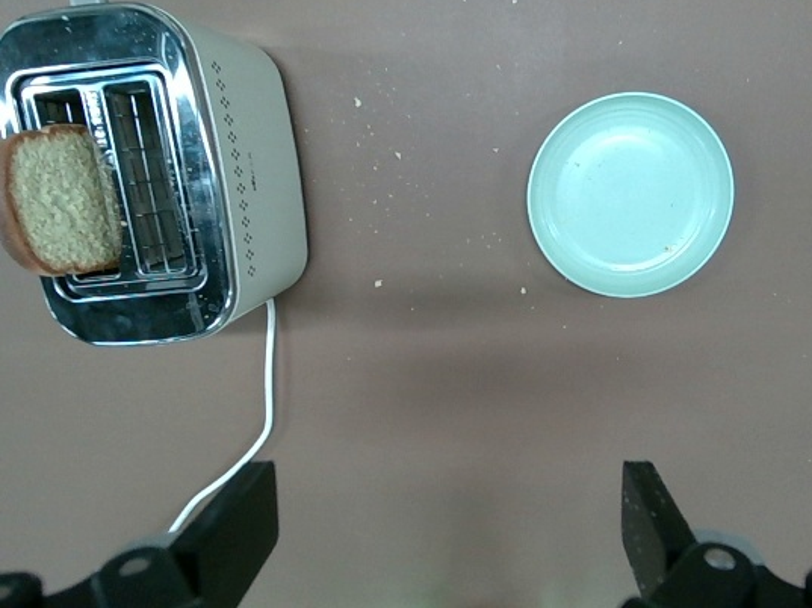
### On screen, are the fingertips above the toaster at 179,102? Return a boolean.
False.

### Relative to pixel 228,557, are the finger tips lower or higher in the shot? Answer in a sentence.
In the shot, the finger tips appear higher than pixel 228,557.

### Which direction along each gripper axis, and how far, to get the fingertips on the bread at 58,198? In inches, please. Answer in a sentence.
In the end effector's own frame, reaching the bread at 58,198 takes a move of 11.5 inches left, 3.0 inches up and 9.8 inches forward.

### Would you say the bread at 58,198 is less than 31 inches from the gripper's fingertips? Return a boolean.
true

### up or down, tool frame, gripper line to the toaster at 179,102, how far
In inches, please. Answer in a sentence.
Looking through the wrist camera, the vertical separation between the gripper's forward line and the toaster is 5.7 inches up.

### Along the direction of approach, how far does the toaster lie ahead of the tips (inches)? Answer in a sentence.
The along-axis distance from the fingertips to the toaster works out to 10.2 inches.

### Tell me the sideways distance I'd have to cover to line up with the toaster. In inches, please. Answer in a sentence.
Seen from the wrist camera, the toaster is offset from the fingertips by 8.2 inches left.

